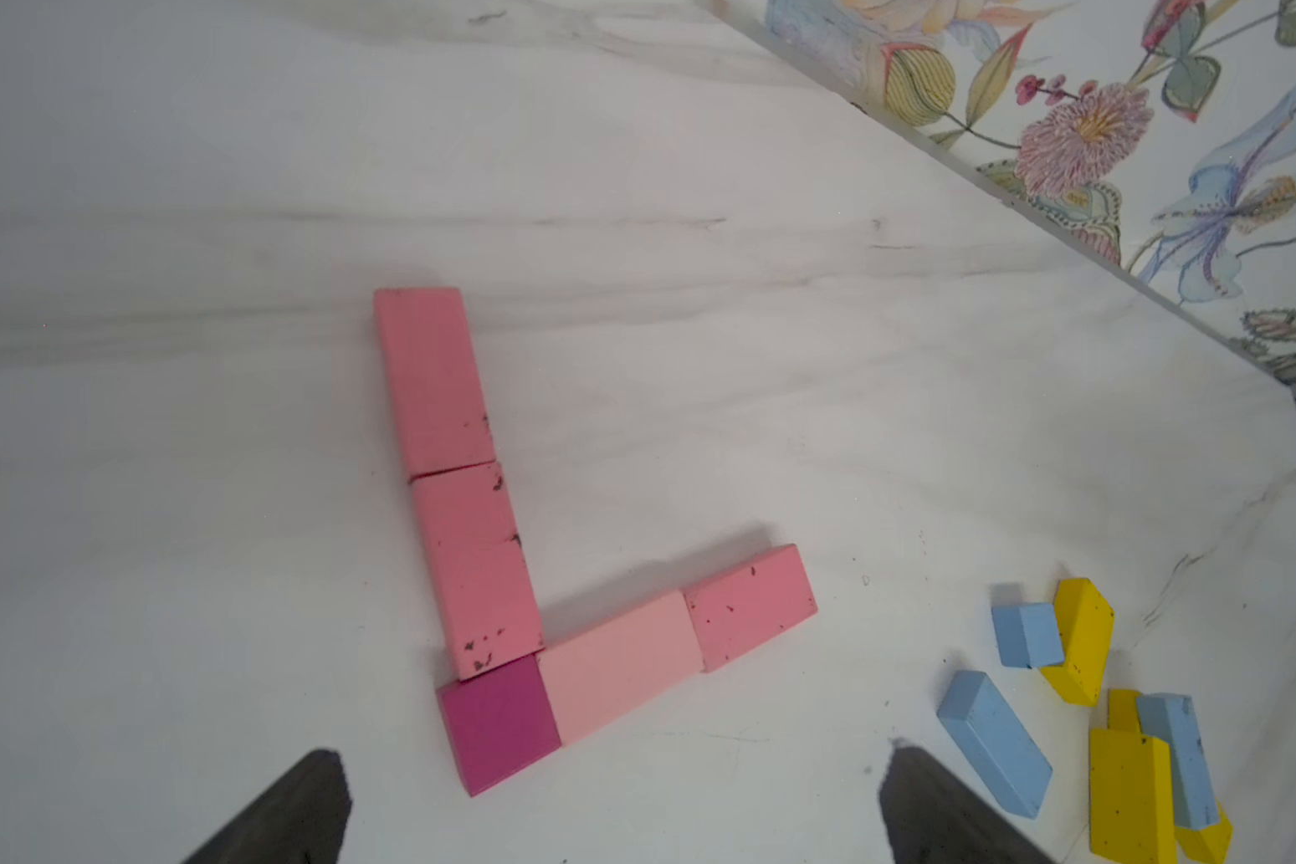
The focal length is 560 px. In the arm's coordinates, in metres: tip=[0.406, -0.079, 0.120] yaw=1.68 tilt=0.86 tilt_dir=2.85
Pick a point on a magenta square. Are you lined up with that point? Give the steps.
Magenta square: pixel (501, 722)
Where the gripper would land, going straight down: (501, 726)
Error right in the picture: about 0.000 m
Error up in the picture: about 0.001 m
Picture right, in the arm's axes = (cos(yaw), sin(yaw)) = (cos(1.68), sin(1.68)) = (-0.109, 0.994)
Picture up, in the arm's axes = (-sin(yaw), cos(yaw)) = (-0.994, -0.109)
Move = error right * picture right + error up * picture up = 0.000 * (-0.109, 0.994) + 0.001 * (-0.994, -0.109) = (-0.001, 0.000) m
Target = tip + move = (0.406, -0.079) + (-0.001, 0.000) = (0.405, -0.079) m
Distance to move = sqrt((-0.001)^2 + 0.000^2) = 0.001 m
Lined up (within 0.02 m)? 0.001 < 0.02, so yes
